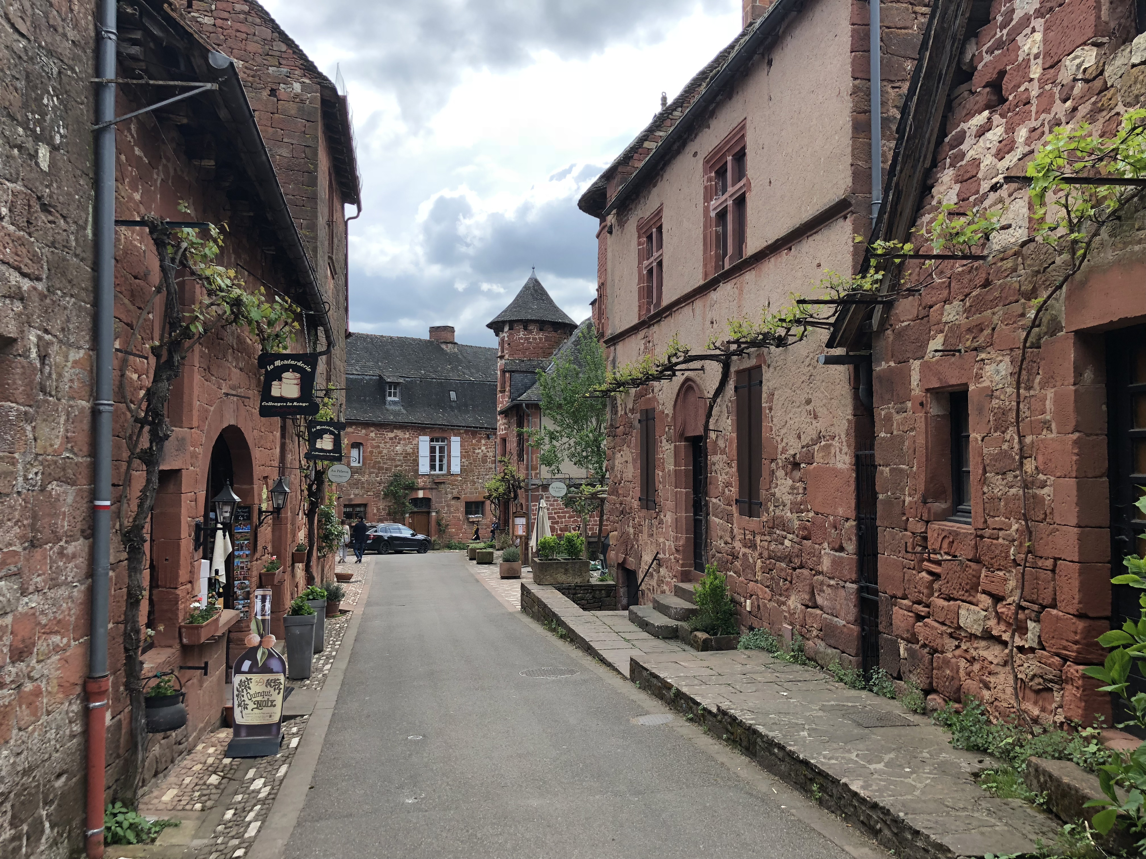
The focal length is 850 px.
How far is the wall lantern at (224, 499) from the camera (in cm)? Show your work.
Opposite edges: (231, 486), (217, 521)
Physical size ≈ 33.0 cm
Apparent size = √((231 − 217)² + (521 − 486)²) = 38 px
Depth = focal length × physical size ÷ apparent size = 850 × 33.0 ÷ 38 = 738.2 cm
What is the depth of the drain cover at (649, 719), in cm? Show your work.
Opposite edges: (631, 721), (673, 718)
Physical size ≈ 36.4 cm
Apparent size = √((673 − 631)² + (721 − 718)²) = 42 px
Depth = focal length × physical size ÷ apparent size = 850 × 36.4 ÷ 42 = 736.7 cm
